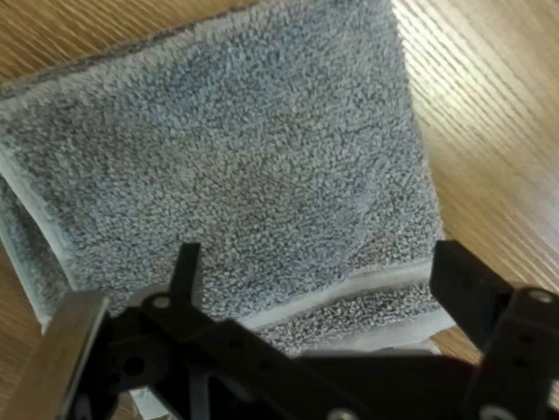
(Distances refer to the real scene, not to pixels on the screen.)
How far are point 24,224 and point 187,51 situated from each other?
112mm

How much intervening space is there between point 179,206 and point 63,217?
2.13 inches

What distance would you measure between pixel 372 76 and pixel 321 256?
3.76 inches

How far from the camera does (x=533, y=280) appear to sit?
0.266 m

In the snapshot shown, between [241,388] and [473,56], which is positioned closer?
[241,388]

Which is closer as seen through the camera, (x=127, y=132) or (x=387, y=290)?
(x=127, y=132)

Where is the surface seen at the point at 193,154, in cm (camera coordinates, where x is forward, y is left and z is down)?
(19.9, 4.1, -2.6)

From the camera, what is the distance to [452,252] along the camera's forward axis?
0.152 metres

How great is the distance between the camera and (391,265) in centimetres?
24.5

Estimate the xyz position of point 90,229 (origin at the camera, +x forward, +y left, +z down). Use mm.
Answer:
(199, 91, 9)

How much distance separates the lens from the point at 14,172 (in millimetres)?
183

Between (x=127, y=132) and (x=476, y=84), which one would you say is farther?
(x=476, y=84)

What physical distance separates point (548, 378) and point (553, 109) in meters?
0.197

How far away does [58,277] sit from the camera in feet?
0.682

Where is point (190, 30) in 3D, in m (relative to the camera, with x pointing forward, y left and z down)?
(0.185, 0.039, -0.079)

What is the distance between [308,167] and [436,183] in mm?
76

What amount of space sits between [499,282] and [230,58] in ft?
0.448

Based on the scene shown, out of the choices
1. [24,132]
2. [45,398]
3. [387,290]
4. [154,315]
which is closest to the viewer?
[45,398]

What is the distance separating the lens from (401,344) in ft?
0.866

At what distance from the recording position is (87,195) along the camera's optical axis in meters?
0.194

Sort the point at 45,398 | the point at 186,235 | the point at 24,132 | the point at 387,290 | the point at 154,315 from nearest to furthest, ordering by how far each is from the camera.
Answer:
the point at 45,398
the point at 154,315
the point at 24,132
the point at 186,235
the point at 387,290

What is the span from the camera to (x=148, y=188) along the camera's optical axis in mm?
199

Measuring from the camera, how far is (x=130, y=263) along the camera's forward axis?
208 mm
